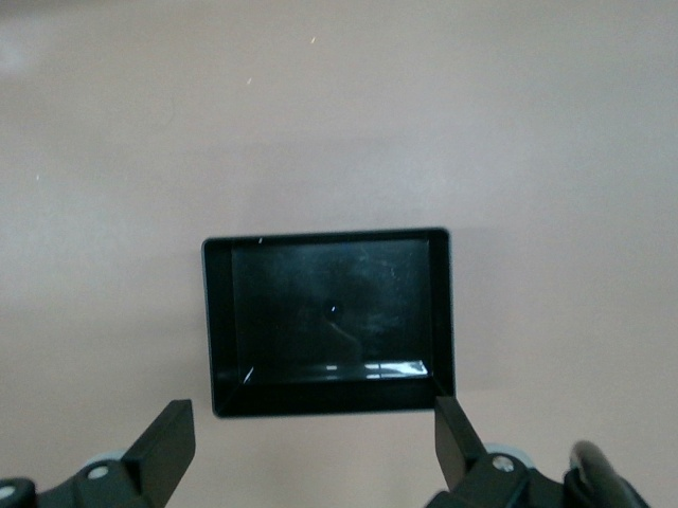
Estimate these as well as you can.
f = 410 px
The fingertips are 46.5 cm off the work surface.
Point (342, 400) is 7.0 cm above the work surface.
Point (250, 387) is 1.7 cm above the work surface.
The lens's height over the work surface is 62.5 cm.
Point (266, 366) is 0.0 cm above the work surface.
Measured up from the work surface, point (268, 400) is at 6.2 cm.
